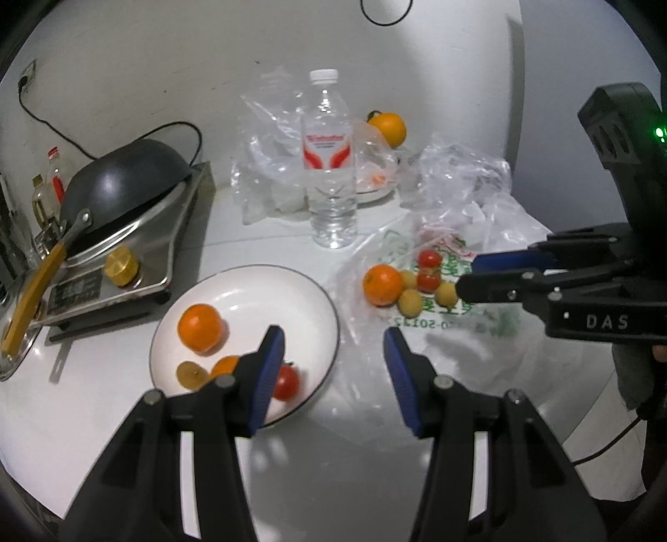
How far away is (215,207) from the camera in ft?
1.598

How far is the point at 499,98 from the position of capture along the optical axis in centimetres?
58.3

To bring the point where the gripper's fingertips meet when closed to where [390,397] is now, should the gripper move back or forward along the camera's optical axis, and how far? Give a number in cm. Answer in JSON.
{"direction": "forward", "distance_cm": 4.8}

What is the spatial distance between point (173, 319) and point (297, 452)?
17.4 cm

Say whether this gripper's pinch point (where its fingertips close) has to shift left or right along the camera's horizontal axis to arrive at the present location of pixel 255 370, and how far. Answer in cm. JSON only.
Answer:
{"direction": "left", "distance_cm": 2.7}

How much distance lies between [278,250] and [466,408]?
0.316m

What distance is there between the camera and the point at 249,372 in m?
0.083

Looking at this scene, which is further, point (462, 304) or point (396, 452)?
point (462, 304)

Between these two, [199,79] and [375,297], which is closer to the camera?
[375,297]

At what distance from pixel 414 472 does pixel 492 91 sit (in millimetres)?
978

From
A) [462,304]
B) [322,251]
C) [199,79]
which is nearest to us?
[462,304]

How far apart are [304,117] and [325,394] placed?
0.274 meters

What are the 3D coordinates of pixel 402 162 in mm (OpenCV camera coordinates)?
(129, -195, 425)

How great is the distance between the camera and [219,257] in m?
0.343

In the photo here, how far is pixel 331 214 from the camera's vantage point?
311 mm

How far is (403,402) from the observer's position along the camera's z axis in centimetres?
8.0

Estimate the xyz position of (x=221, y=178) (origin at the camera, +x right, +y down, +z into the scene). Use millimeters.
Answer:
(-278, -230, 574)

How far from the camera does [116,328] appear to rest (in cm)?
23.9

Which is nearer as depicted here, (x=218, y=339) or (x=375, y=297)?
(x=218, y=339)

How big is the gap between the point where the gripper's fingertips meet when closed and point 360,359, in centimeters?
9.2

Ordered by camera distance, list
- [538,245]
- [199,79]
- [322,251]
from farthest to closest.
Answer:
1. [199,79]
2. [322,251]
3. [538,245]

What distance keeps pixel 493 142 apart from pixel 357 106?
529 mm

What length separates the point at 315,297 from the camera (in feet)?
0.773

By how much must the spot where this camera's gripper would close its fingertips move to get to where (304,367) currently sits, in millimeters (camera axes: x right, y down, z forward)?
(-21, 45, 67)

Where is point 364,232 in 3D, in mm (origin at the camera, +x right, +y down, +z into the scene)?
(48, -55, 370)

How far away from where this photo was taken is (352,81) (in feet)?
1.651

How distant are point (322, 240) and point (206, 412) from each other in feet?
0.960
